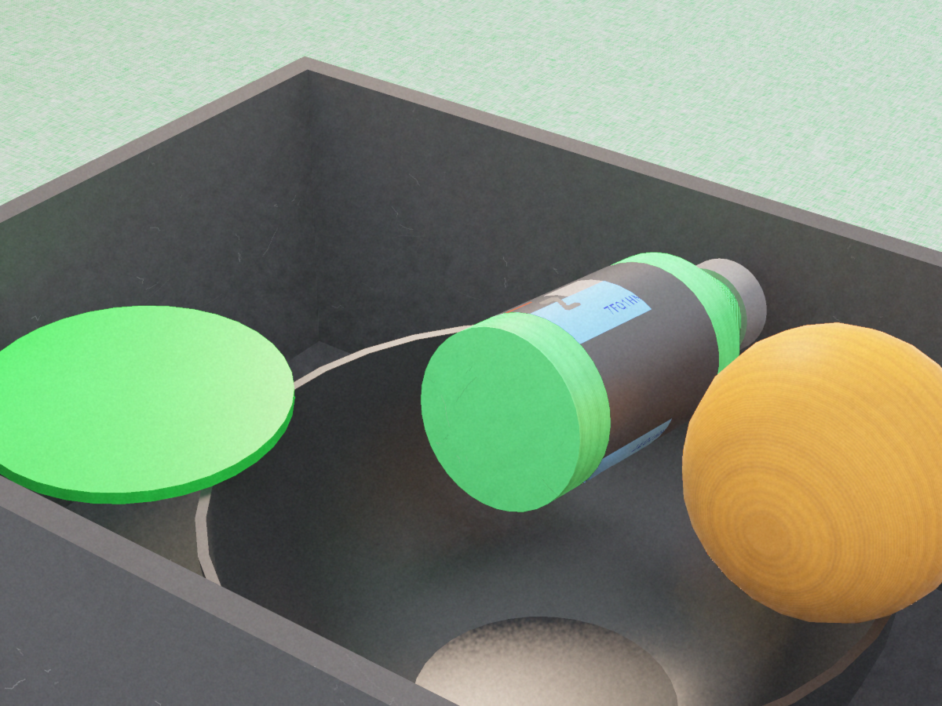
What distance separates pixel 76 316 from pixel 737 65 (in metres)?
2.402

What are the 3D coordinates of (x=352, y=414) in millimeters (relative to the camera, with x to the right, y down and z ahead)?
(-38, 20, 609)

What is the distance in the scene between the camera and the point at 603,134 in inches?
106.35

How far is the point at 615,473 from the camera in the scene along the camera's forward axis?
0.628 m

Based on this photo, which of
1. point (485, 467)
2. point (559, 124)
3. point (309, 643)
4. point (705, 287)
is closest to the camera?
point (309, 643)

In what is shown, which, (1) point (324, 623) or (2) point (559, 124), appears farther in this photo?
(2) point (559, 124)

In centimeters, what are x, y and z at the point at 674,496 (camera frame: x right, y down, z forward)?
(6.6, 4.7, 62.0)

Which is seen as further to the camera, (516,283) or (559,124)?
(559,124)

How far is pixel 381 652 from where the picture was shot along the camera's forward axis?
23.28 inches

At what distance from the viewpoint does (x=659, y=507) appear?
2.040 feet

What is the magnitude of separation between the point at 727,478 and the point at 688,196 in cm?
17.1

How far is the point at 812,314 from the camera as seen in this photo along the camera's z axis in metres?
0.613

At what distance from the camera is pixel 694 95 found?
281.7 centimetres

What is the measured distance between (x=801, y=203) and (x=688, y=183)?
6.368 feet

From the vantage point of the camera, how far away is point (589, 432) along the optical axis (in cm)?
49.9

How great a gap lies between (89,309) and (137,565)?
21.0cm

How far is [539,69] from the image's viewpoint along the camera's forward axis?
289.5 cm
